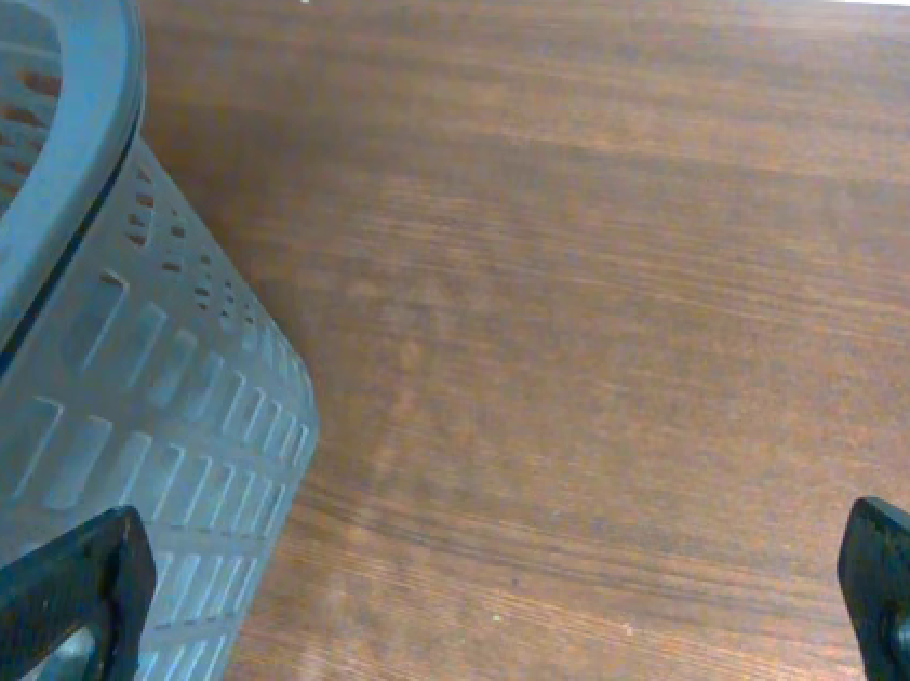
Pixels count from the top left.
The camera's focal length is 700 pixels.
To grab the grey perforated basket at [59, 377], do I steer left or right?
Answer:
My answer: left.
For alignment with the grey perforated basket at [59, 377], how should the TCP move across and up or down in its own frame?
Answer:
It's 0.111 meters left and 0.024 meters down.
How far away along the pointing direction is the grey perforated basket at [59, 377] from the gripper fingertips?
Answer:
0.078 meters.
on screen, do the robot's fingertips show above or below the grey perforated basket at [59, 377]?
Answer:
In the 2D image, the robot's fingertips are below the grey perforated basket at [59, 377].
